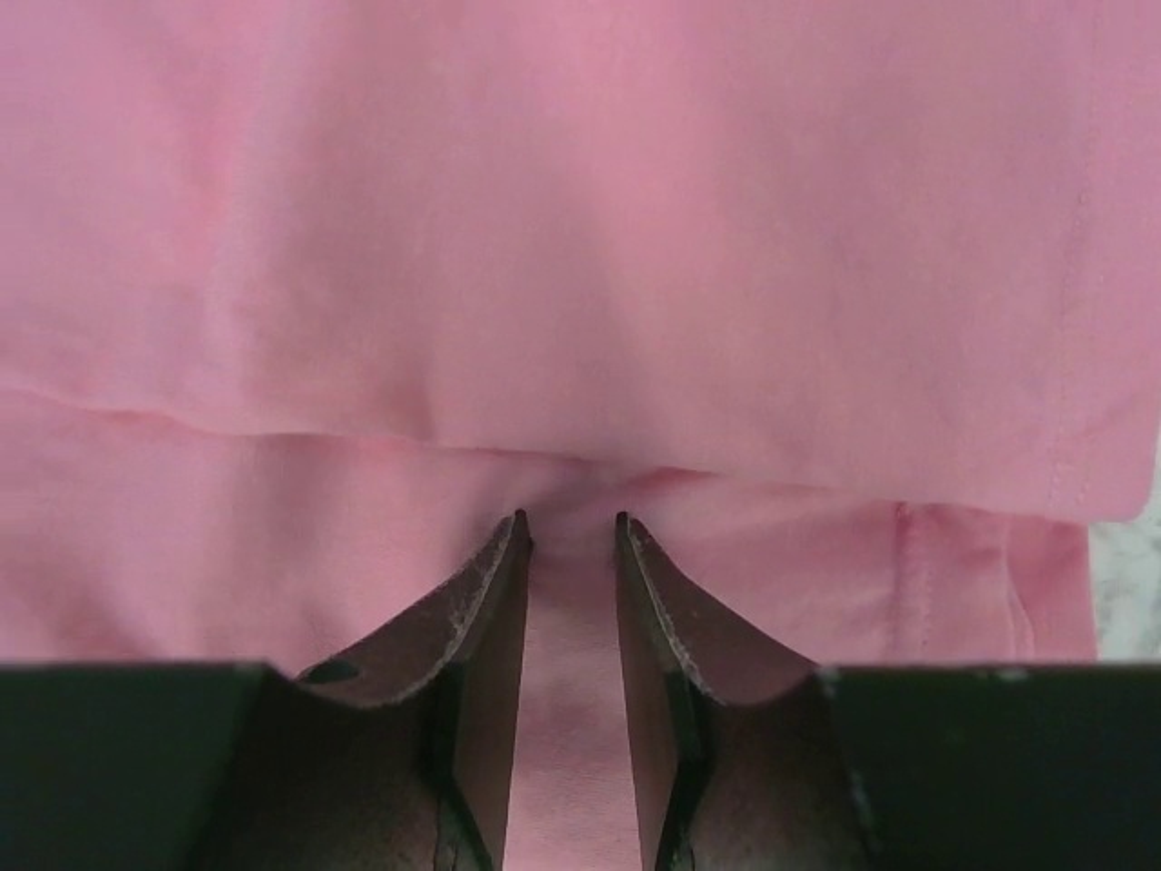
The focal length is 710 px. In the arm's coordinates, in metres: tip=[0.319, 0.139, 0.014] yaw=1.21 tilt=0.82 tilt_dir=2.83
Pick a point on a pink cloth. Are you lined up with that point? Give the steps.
Pink cloth: pixel (784, 280)
Where the gripper would land if lowered straight down: (569, 532)
Offset right in the picture ≈ 0.044 m
Offset up in the picture ≈ 0.052 m
Picture right, in the arm's axes = (cos(yaw), sin(yaw)) = (cos(1.21), sin(1.21)) = (0.353, 0.936)
Picture up, in the arm's axes = (-sin(yaw), cos(yaw)) = (-0.936, 0.353)
Move = offset right · picture right + offset up · picture up = 0.044 · (0.353, 0.936) + 0.052 · (-0.936, 0.353) = (-0.033, 0.060) m
New position = tip + move = (0.319, 0.139) + (-0.033, 0.060) = (0.286, 0.199) m
Distance to move = √((-0.033)² + 0.060²) = 0.068 m
Lined up (within 0.02 m)? 0.068 ≥ 0.02, so no
